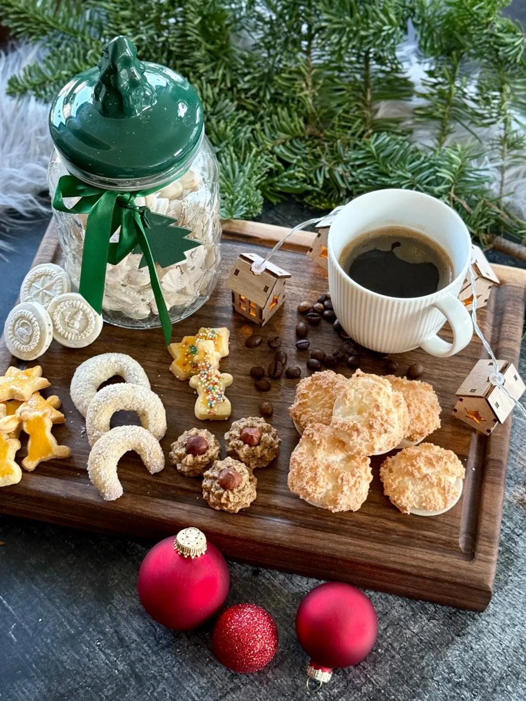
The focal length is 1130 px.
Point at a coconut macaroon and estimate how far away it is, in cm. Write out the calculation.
Pixel: (328, 471)
Opposite edges: (299, 439), (360, 506)
Apparent size = sqrt((360 - 299)^2 + (506 - 439)^2) = 91 px
Actual size: about 5.9 cm
Depth = focal length * actual size / apparent size = 1130 * 5.9 / 91 = 73.3 cm
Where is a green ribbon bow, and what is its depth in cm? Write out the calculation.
Pixel: (130, 238)
Opposite edges: (62, 175), (170, 336)
Apparent size = sqrt((170 - 62)^2 + (336 - 175)^2) = 194 px
Actual size: about 13.0 cm
Depth = focal length * actual size / apparent size = 1130 * 13.0 / 194 = 75.7 cm
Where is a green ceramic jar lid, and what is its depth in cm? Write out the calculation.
Pixel: (126, 118)
Opposite edges: (50, 115), (202, 121)
Apparent size = sqrt((202 - 50)^2 + (121 - 115)^2) = 152 px
Actual size: about 9.7 cm
Depth = focal length * actual size / apparent size = 1130 * 9.7 / 152 = 72.1 cm
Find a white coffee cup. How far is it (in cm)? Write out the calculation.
Pixel: (398, 311)
Opposite edges: (384, 190), (414, 348)
Apparent size = sqrt((414 - 384)^2 + (348 - 190)^2) = 161 px
Actual size: about 11.1 cm
Depth = focal length * actual size / apparent size = 1130 * 11.1 / 161 = 77.9 cm
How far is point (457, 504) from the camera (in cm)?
75.6
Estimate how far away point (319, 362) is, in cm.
81.9
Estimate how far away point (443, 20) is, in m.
0.92
